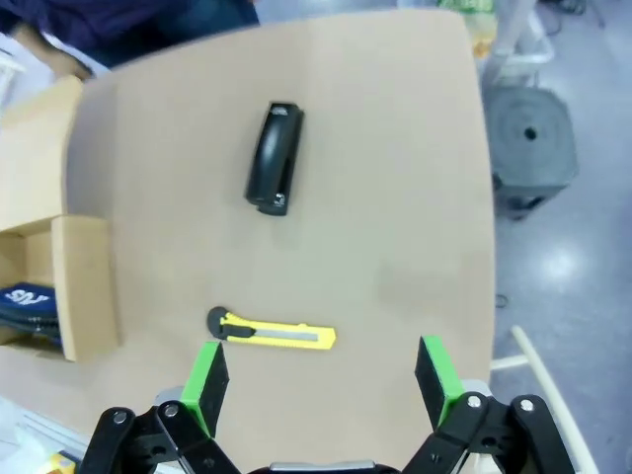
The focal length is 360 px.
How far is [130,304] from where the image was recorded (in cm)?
42.5

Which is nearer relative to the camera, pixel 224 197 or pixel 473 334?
pixel 473 334

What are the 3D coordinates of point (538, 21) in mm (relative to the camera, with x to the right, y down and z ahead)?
(919, -920, 1068)

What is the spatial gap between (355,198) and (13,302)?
0.474 meters

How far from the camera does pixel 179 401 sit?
99 mm

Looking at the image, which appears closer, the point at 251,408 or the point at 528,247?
the point at 251,408

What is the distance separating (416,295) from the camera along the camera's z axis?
1.162 feet

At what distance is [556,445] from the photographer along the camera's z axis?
0.065 meters

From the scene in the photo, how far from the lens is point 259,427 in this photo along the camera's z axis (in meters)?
0.387

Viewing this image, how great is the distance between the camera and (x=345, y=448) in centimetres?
36.5

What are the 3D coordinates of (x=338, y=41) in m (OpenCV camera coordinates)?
(0.026, -0.237, 0.375)

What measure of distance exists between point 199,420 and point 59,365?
0.550m

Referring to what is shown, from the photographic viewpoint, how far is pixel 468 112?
0.345 m

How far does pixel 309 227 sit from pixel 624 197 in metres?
1.371

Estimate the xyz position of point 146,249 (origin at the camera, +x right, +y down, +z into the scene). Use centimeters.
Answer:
(-21.5, 0.7, 42.0)

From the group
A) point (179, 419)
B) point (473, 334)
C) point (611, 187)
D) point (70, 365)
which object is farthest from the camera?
point (611, 187)

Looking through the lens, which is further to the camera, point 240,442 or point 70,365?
point 70,365

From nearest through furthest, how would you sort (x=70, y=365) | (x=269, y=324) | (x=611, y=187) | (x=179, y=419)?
(x=179, y=419), (x=269, y=324), (x=70, y=365), (x=611, y=187)

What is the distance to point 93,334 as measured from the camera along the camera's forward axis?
0.386 meters

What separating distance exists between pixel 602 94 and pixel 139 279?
5.412ft

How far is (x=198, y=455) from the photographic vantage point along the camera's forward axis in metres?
0.079

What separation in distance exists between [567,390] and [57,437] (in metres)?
1.671

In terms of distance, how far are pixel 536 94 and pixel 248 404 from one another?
89.7cm
